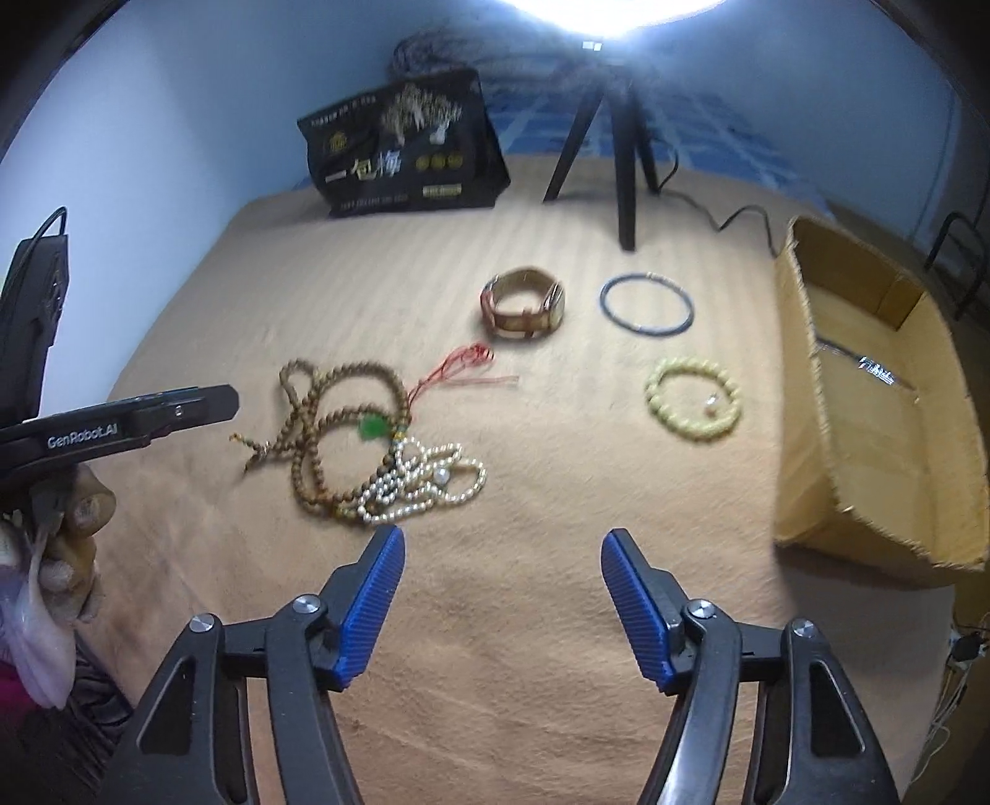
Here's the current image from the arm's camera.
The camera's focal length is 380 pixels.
(1) Please tell me the depth of the tripod at [634, 140] as seen from the camera.
Solution: approximately 24.0 centimeters
(2) How about the brown leather watch at [510, 325], does it exceed 10 centimeters across? Reply YES or NO.
Solution: NO
